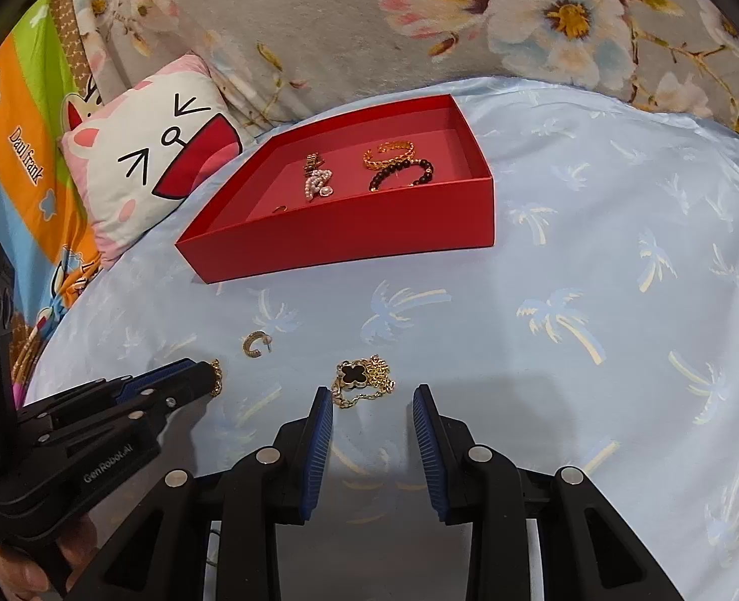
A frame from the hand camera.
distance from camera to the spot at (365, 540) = 9.6 centimeters.
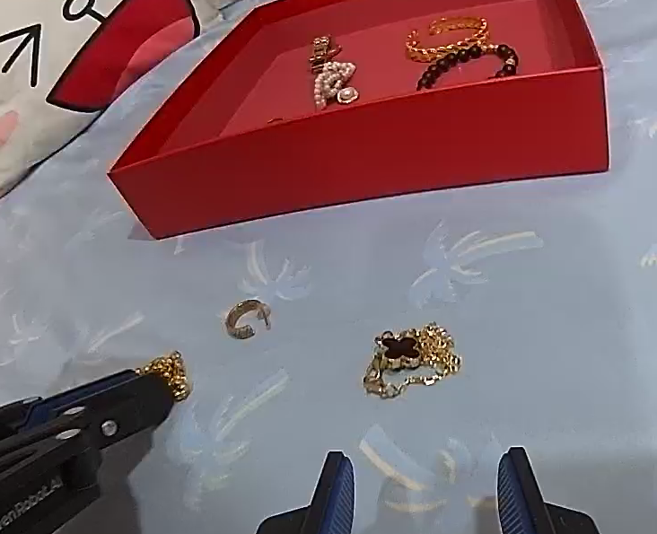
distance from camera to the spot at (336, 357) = 19.3 centimeters.
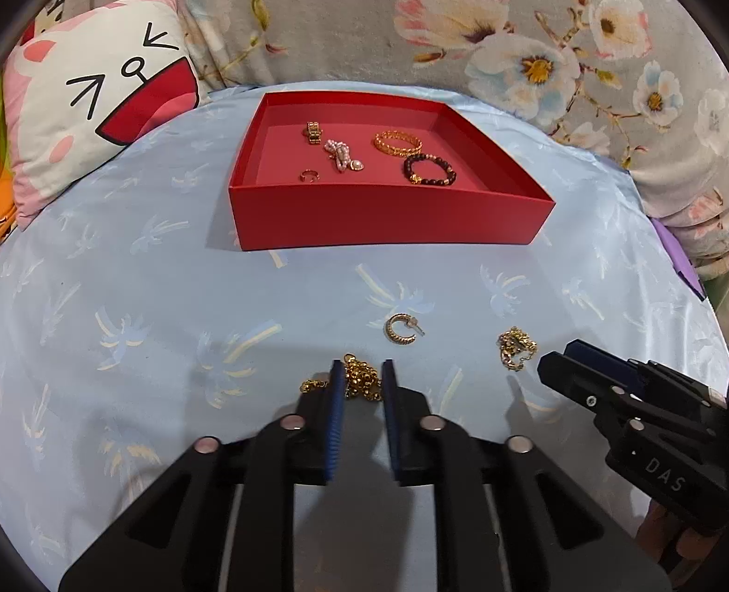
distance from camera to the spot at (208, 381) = 11.9 centimeters.
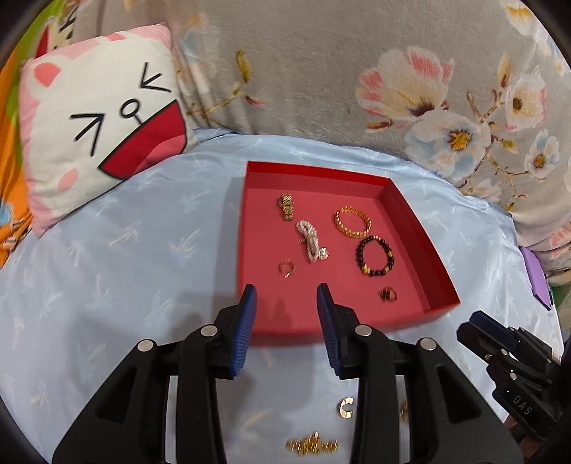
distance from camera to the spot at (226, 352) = 6.8 centimeters.
